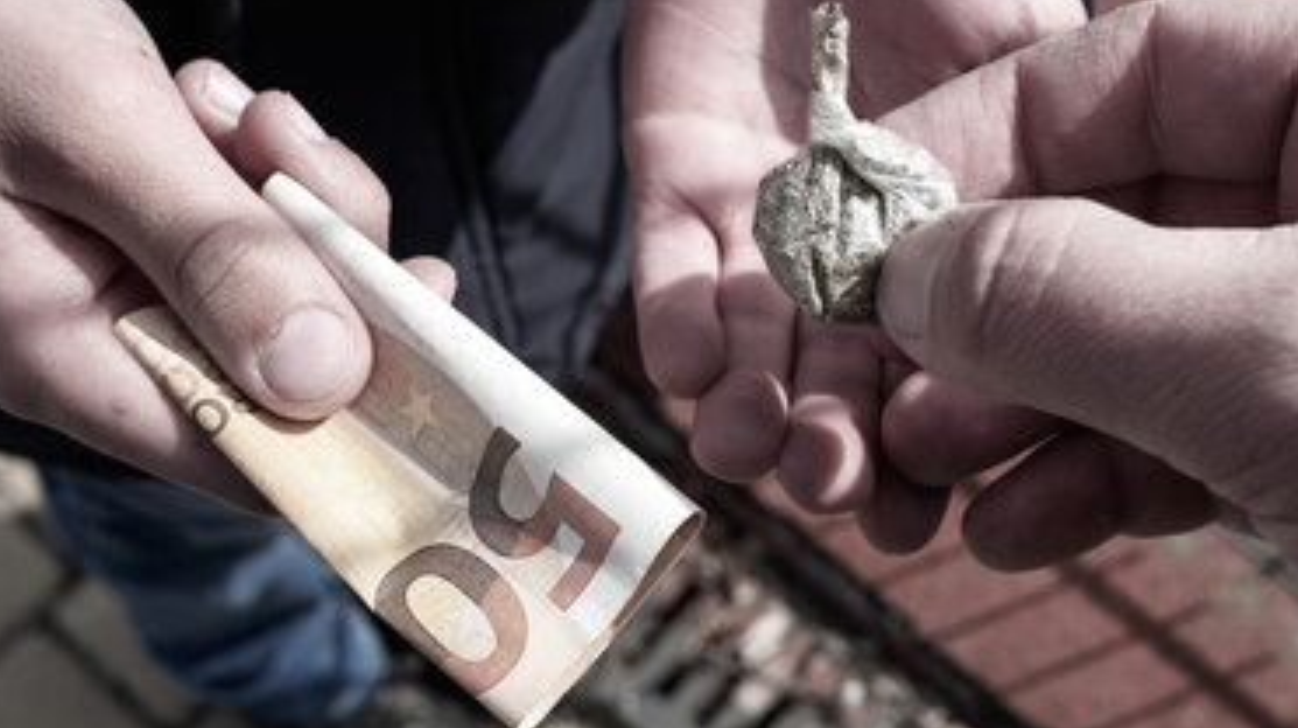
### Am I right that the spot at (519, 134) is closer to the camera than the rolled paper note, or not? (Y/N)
N

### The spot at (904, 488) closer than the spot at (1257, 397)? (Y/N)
N

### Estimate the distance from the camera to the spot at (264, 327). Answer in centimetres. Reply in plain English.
Roughly 28.6cm from the viewpoint.

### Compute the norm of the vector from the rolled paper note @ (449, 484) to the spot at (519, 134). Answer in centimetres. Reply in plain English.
Close to 7.5cm.

